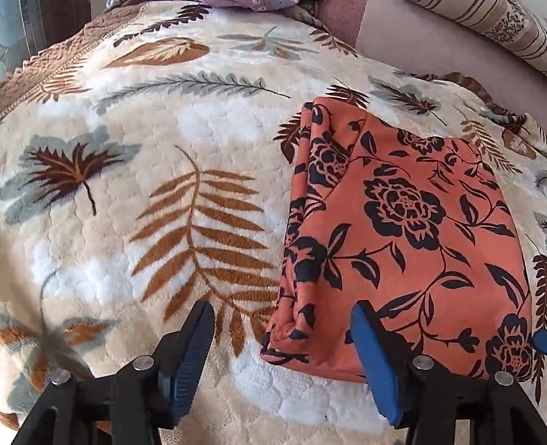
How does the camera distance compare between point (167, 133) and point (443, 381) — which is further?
point (167, 133)

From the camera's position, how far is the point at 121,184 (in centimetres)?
22.7

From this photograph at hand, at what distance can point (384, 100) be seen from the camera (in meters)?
0.418

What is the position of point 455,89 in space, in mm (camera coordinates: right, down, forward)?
(416, -310, 528)

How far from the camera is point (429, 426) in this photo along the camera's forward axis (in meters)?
0.047

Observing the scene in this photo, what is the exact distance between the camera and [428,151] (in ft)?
0.922

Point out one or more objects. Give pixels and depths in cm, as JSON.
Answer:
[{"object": "folded orange cloth", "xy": [405, 237], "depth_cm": 19.9}]

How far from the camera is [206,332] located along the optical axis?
0.098 metres

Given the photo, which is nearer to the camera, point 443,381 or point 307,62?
point 443,381

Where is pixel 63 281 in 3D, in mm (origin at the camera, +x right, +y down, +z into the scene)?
(-152, 42, 168)

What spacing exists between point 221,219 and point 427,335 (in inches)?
6.74

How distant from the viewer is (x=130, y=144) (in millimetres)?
259

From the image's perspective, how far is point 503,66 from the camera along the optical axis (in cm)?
47.9

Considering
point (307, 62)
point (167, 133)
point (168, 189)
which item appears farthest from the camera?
point (307, 62)

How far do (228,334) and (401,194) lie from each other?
17.0cm

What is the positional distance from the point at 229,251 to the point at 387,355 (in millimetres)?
151

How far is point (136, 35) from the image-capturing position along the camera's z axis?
0.422 m

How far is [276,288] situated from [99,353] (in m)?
0.130
